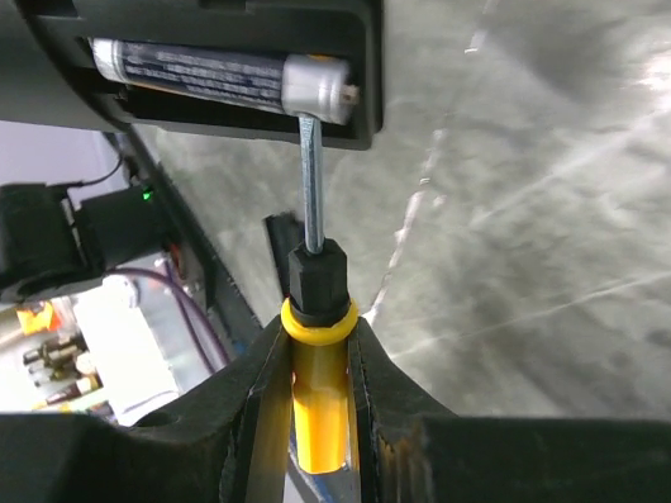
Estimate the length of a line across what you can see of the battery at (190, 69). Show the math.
Real size ≈ 4.6 cm
Edge pixels: (94, 56), (357, 94)
Size in the image = √((357 - 94)² + (94 - 56)²) = 266 px
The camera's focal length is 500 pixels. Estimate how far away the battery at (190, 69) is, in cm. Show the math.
Distance from the camera = focal length × real size / size in the image = 500 × 4.6 / 266 = 8.6 cm
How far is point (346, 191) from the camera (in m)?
0.189
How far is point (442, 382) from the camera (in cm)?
17.7
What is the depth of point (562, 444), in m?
0.033
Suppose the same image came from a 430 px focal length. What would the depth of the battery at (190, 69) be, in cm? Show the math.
Distance from the camera = focal length × real size / size in the image = 430 × 4.6 / 266 = 7.4 cm
